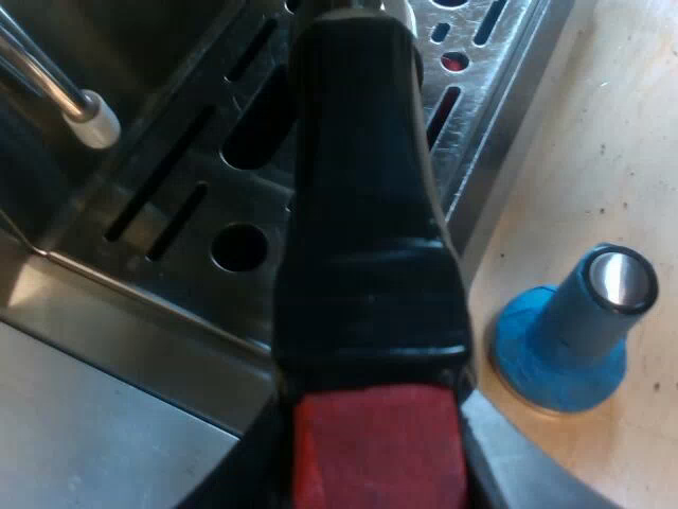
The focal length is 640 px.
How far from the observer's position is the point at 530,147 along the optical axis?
30.6 centimetres

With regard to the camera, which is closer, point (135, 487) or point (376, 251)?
point (376, 251)

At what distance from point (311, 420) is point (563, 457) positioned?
184 millimetres

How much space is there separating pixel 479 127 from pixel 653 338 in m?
0.11

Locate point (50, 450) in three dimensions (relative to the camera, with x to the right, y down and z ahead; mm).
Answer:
(-86, 52, 188)

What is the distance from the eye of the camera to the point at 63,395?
0.20 meters

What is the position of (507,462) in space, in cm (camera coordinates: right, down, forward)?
(2.0, 2.4, 8.1)

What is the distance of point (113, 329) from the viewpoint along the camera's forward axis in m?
0.20

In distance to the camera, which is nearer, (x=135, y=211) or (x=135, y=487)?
(x=135, y=487)

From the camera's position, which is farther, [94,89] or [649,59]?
[649,59]

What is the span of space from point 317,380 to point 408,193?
3.2 centimetres

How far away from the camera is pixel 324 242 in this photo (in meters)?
0.09

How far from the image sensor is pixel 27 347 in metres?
0.20

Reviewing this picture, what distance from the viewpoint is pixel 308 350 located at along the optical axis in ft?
0.28

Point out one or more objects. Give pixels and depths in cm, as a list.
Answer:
- wooden table (626,137): 31.2 cm
- drip tray (519,74): 25.2 cm
- handle (359,212): 9.5 cm

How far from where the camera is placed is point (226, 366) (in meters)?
0.20

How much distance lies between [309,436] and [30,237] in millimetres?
163

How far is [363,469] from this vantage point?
8.1cm
